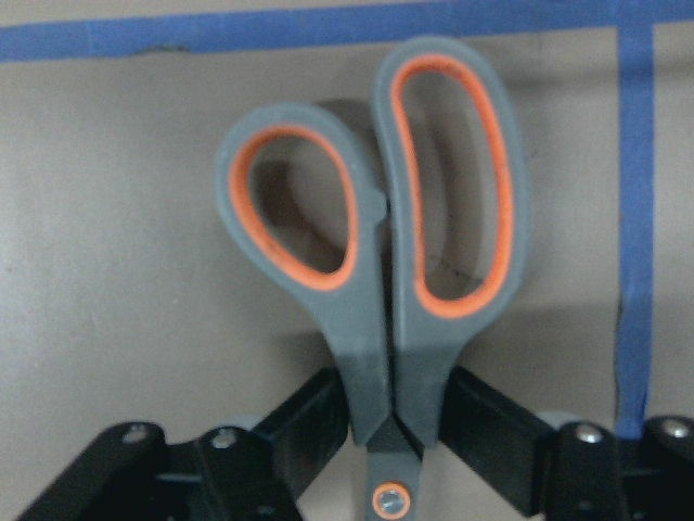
what's the gap in depth from the spot at [333, 352] to the spot at [45, 405]
(in centimeters) Reply in plain English.
Answer:
The spot at [45, 405] sits 2.7 centimetres further back.
what's the gap in depth from the spot at [383, 325] to the spot at [211, 233]
(in centimeters) Reply in plain English.
Answer:
The spot at [211, 233] sits 2.5 centimetres further back.
does the spot at [284, 153] exceed 30 centimetres in distance from the camera
(yes/no)
Answer:
No.
